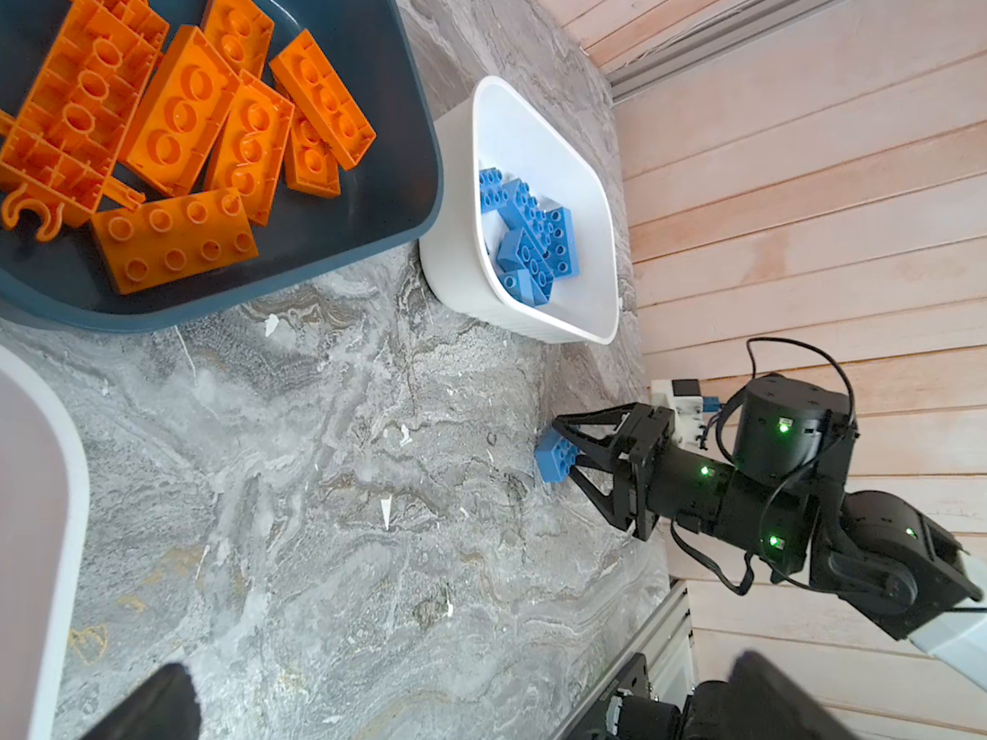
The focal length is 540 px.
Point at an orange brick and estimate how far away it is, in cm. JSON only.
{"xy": [166, 240], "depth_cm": 23.9}
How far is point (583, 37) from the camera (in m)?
0.749
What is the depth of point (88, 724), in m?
0.212
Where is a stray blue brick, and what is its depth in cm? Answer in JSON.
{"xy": [558, 451], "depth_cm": 51.1}
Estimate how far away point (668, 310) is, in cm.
83.5
